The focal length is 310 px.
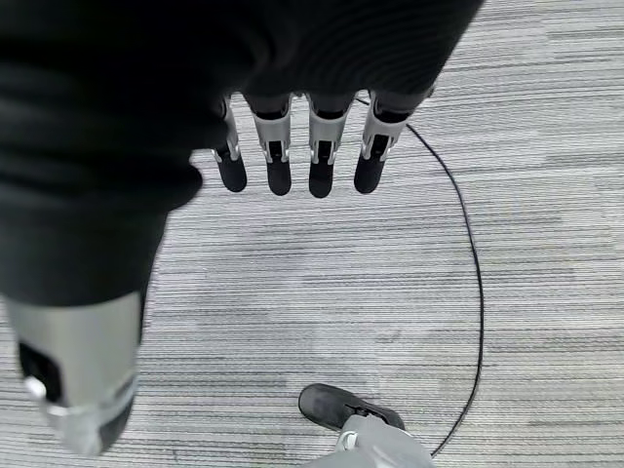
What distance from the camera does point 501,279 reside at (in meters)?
0.540

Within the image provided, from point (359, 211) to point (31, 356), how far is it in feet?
1.895

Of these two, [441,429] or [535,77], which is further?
[535,77]

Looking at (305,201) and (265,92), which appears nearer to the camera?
(265,92)

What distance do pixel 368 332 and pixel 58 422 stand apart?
51.7 centimetres

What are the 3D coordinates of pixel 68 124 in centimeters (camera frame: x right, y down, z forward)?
(-3.8, -2.1, 5.2)

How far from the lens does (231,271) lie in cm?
60.1

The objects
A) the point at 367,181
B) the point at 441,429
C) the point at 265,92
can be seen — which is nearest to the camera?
the point at 265,92

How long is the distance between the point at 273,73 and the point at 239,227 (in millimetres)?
563

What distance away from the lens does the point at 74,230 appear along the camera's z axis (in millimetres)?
57

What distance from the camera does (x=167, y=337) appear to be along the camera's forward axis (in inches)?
22.88

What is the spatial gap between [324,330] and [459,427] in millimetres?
261

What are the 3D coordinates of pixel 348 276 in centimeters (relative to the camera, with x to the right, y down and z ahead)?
(9.5, 5.1, 57.1)

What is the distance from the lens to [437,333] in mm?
530

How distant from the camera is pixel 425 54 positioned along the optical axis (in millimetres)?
75

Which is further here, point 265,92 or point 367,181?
point 367,181

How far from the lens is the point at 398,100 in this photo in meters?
0.095

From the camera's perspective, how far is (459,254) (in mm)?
557

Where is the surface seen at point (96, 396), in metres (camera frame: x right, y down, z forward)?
(-0.046, 0.034, 0.070)

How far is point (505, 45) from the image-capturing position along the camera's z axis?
0.665 meters

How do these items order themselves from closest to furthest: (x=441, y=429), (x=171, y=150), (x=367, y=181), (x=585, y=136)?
1. (x=171, y=150)
2. (x=367, y=181)
3. (x=441, y=429)
4. (x=585, y=136)

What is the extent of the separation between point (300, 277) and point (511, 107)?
0.543 meters

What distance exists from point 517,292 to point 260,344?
1.496 ft
